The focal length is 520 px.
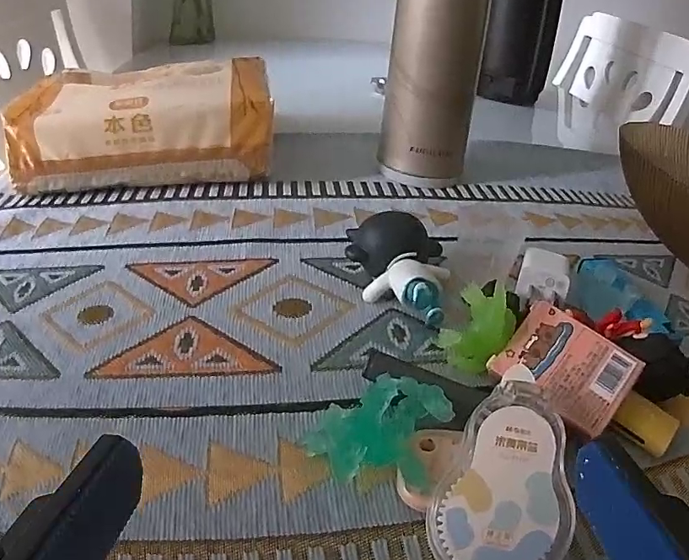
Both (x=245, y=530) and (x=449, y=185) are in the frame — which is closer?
(x=245, y=530)

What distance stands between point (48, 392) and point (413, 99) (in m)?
0.30

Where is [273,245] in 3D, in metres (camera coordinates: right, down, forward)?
(-0.042, -0.020, 0.303)

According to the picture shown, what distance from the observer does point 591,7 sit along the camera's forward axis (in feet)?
3.39

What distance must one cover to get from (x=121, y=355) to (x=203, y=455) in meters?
0.07

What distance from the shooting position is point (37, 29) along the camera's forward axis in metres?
0.63

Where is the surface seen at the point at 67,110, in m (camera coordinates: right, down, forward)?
(-0.190, -0.117, 0.307)

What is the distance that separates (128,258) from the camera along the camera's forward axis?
279 millimetres

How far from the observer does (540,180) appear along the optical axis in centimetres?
43.2

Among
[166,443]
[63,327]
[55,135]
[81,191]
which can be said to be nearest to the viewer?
[166,443]

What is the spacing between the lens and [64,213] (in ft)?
1.04

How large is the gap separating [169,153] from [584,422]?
295 millimetres

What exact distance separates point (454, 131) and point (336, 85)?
12.12 inches

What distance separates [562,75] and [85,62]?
0.97 metres

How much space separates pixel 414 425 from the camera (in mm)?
178

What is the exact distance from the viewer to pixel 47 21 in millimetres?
655

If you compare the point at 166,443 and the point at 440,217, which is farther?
the point at 440,217

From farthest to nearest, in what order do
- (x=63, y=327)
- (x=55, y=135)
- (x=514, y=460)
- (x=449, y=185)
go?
(x=449, y=185) → (x=55, y=135) → (x=63, y=327) → (x=514, y=460)

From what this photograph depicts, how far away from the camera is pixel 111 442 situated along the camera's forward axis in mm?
97

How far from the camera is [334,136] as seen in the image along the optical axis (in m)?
0.47

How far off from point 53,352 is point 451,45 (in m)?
0.32

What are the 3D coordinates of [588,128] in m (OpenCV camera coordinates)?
(0.338, -0.212, 0.645)
